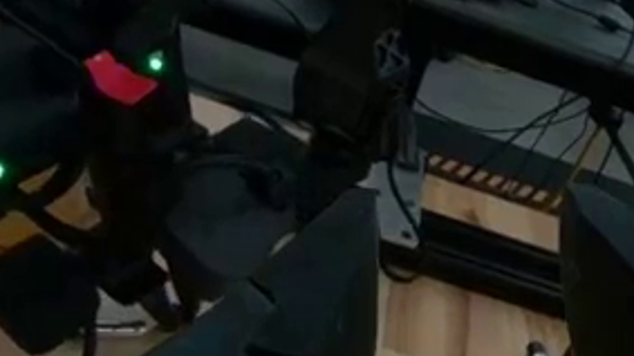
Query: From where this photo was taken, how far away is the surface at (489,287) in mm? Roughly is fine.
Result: 603 mm
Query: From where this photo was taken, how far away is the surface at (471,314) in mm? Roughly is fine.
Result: 574 mm
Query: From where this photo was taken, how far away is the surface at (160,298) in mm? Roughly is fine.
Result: 418 mm
